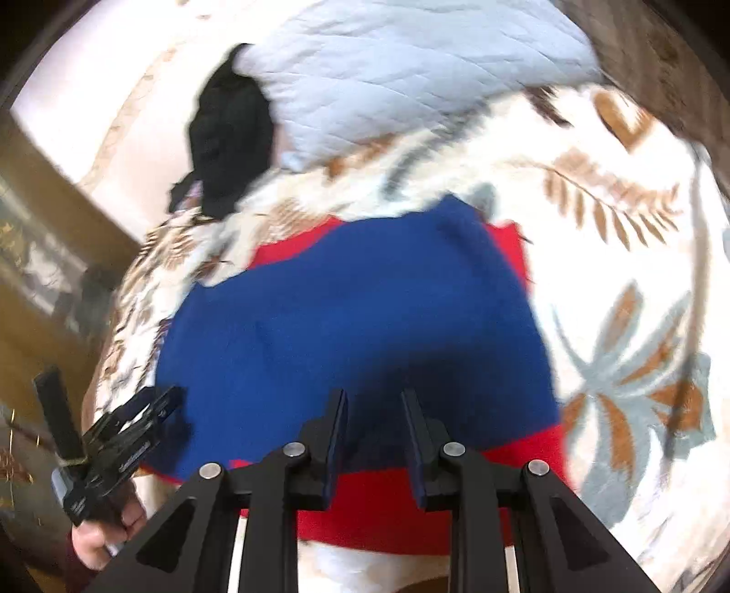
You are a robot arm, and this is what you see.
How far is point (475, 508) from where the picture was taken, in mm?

Roughly 54mm

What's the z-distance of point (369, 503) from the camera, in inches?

Roughly 5.0in

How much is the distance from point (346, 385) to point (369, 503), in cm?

Roughly 7.2cm

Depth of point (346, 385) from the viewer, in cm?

Roughly 16.6cm

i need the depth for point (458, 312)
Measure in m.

Roughly 0.155m

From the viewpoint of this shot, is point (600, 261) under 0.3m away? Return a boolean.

True

